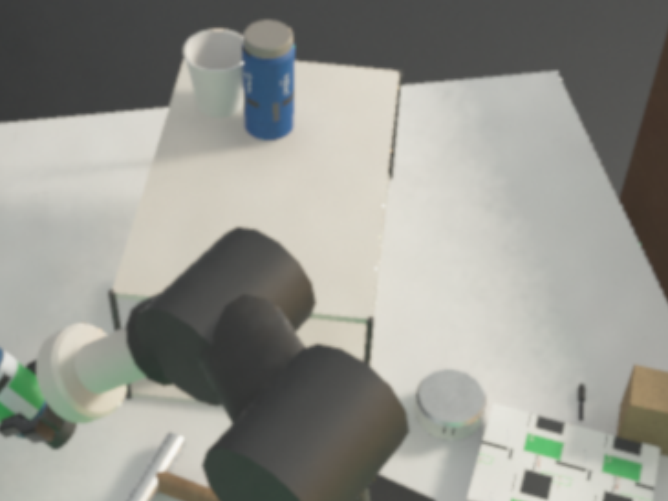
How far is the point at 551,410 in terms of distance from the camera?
4.795 feet

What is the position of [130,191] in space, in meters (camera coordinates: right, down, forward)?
(-0.284, -0.083, 1.692)

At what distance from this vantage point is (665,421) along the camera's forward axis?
4.508 feet

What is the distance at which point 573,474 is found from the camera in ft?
4.48

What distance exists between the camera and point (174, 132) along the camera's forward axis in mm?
1489

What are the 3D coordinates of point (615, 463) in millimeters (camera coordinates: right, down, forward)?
(323, 244, 1376)

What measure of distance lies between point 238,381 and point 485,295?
0.84 metres

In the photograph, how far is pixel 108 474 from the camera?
1.39m

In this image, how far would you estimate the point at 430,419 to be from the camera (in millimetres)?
1409

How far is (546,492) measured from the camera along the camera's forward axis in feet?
4.42

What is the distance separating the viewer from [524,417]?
1415 mm

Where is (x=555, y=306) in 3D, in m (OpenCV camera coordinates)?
(0.290, 0.073, 1.573)

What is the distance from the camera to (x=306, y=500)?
698 mm
